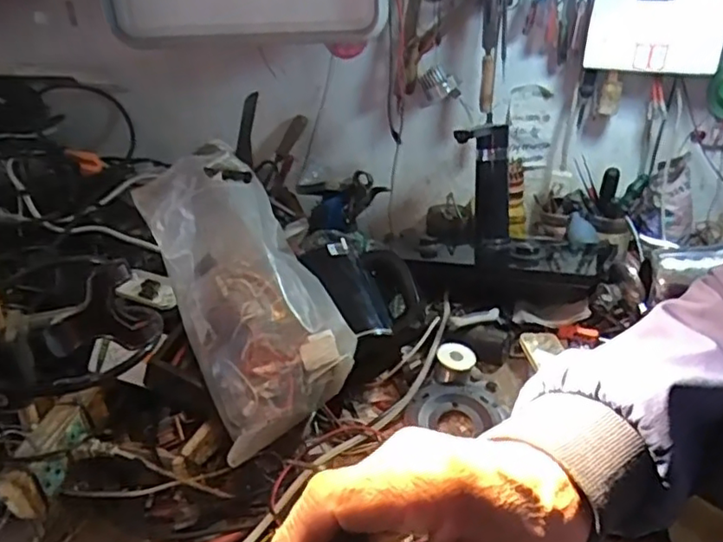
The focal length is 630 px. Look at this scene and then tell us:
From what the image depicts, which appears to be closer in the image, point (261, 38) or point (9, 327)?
point (9, 327)

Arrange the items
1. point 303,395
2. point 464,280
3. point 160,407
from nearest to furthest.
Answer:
point 303,395 → point 160,407 → point 464,280

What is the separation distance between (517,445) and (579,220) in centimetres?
89.5

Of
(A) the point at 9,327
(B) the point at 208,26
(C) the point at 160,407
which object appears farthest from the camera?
(B) the point at 208,26

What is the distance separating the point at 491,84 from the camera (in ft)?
3.504

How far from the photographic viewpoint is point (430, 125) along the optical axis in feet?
3.742

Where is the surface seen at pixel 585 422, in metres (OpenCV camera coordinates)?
(0.103, 0.070, 0.288)

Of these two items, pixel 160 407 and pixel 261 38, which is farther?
pixel 261 38

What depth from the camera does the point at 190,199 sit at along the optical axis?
70.0 cm

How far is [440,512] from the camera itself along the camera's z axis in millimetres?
227

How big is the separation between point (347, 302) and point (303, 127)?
49.6 cm

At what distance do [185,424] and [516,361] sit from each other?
17.59 inches

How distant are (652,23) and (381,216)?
0.544 metres

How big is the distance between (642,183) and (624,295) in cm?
33.1

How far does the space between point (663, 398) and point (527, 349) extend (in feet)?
1.935

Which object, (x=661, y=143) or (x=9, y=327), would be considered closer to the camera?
(x=9, y=327)

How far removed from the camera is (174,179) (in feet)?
2.317

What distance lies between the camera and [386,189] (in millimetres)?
1155

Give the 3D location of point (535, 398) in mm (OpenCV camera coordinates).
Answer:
(90, 66, 325)

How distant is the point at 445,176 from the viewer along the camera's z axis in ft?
4.021

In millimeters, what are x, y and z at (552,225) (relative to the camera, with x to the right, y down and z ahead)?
(345, -82, 1132)

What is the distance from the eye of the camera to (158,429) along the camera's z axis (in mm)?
743

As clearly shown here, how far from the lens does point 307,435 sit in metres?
0.746
